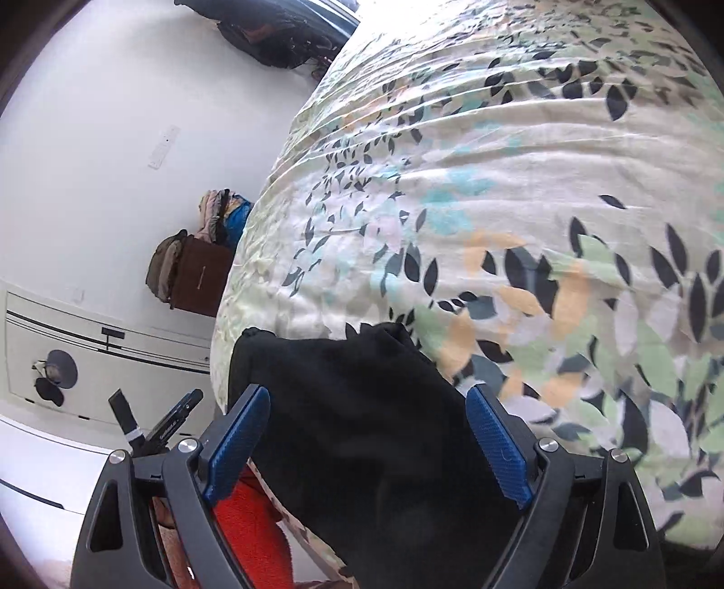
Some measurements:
Question: In this image, which is closer: the spot at [340, 74] or the spot at [392, 166]?
Answer: The spot at [392, 166].

Question: Please tell me whether the spot at [525, 144] or the spot at [469, 534] is farther from the camera.
Answer: The spot at [525, 144].

Question: Does the camera see the spot at [362, 552] at a greater distance than the spot at [384, 248]? Reply YES or NO.
Answer: NO.

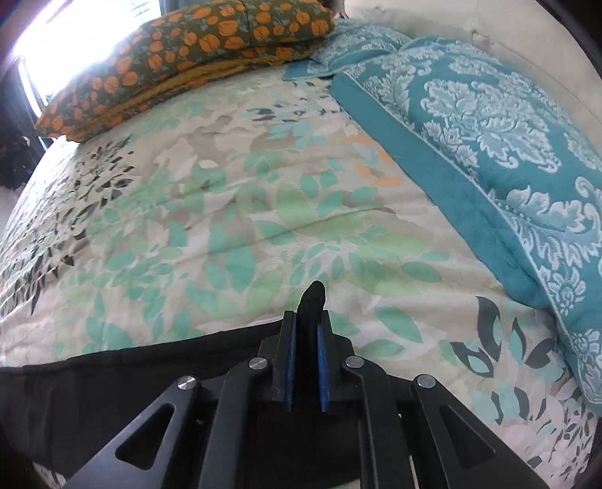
Question: In this image, which is closer: the spot at [194, 196] or the spot at [493, 277]?
Answer: The spot at [493, 277].

Question: Please tell me whether the spot at [473, 315] or the spot at [420, 386] is farther from the camera.
Answer: The spot at [473, 315].

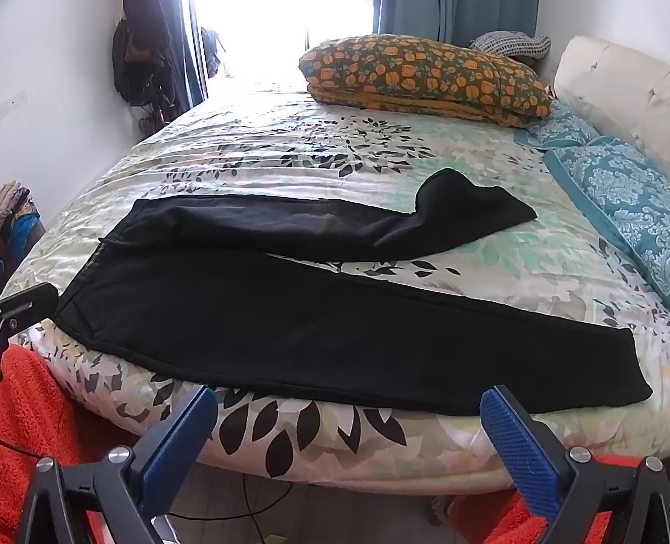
Question: In this image, which is closer: the spot at [475, 484] or the spot at [137, 252]?
Answer: The spot at [475, 484].

Question: Please tell me whether the spot at [543, 413] or the spot at [106, 298] is farther from the camera.
Answer: The spot at [106, 298].

